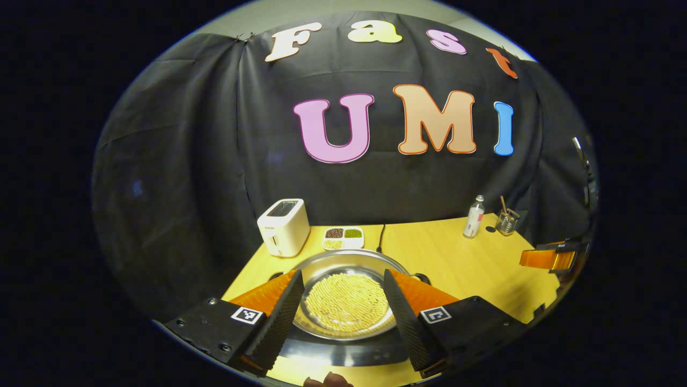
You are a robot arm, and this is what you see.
- Now determine: pixel (x=358, y=215) or pixel (x=253, y=311), which is farther from the camera? Tell me briefly.
- Pixel (x=358, y=215) sits farther back.
- Please tell me the depth of pixel (x=323, y=92) as seen from the camera. Tell me briefly.
- That's 51.0 cm.
- Pixel (x=358, y=215) and pixel (x=393, y=149): distance? Tell me briefly.
- Looks like 34.8 cm.
- How far apart are pixel (x=285, y=289) and pixel (x=251, y=144) in real space, point to point? Tell me briefly.
- About 71.2 cm apart.
- So is pixel (x=309, y=85) further from the camera than 120 cm, would you say? (yes/no)
- No.
